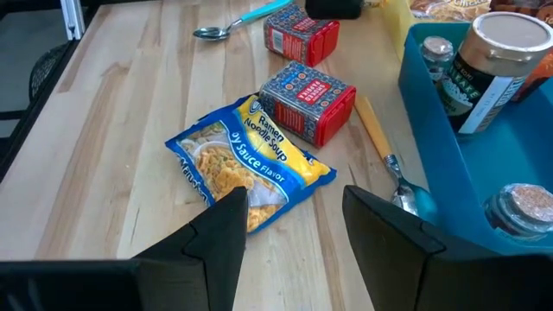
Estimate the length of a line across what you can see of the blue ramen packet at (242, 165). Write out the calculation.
Real span ≈ 9.4 cm
Endpoints: (201, 195), (284, 136)
Apparent span = sqrt((284 - 201)^2 + (195 - 136)^2) = 102 px
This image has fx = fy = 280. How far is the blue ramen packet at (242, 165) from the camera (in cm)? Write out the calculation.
Depth = focal length * real span / apparent span = 280 * 9.4 / 102 = 25.8 cm
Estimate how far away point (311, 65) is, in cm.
37.5
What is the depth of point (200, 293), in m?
0.056
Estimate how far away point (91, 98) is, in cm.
36.5
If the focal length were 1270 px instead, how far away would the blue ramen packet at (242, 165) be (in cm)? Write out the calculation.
Depth = focal length * real span / apparent span = 1270 * 9.4 / 102 = 117.0 cm
